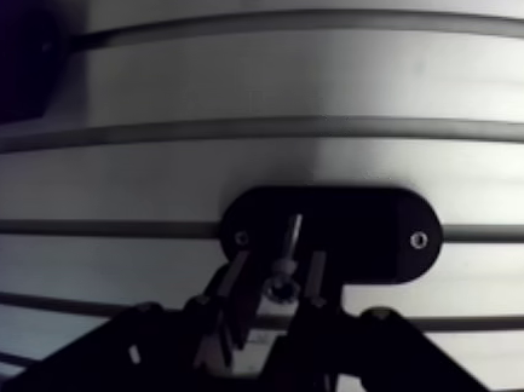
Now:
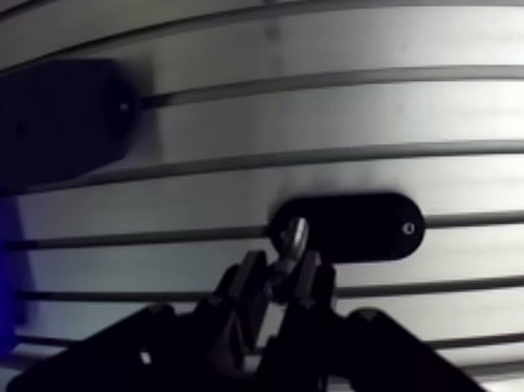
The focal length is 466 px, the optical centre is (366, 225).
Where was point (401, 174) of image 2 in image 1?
[411, 162]
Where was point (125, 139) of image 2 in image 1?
[46, 91]
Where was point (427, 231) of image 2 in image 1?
[445, 246]
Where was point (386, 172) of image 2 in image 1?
[392, 157]
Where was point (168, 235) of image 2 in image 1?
[91, 226]
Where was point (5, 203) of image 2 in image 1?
out of view
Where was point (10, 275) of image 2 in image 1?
out of view
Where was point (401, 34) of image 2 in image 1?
out of view
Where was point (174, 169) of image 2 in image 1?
[104, 137]
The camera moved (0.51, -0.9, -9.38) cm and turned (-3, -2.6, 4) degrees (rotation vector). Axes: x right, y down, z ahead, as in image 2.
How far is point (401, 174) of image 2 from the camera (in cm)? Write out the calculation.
Same point in image 1: (411, 162)
Lens distortion: small
Corrected for the turn = (411, 162) rotated by (3, 2.6, -4) degrees = (427, 133)
Shift in y = 133 - 174 = -41 px
Pixels from centre = 133 - 225 = -92 px
Depth = (focal length * move down - pixels from centre * move ahead) / shift = (466 * (-0.9) - (-92) * (-9.38)) / (-41) = (-419.4 - 862.96) / (-41) = -1282.36 / (-41) = 31.3 cm
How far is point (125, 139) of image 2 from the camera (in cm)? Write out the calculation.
Same point in image 1: (46, 91)
Lens distortion: too large to triangulate
Estimated depth ≈ 29.4 cm
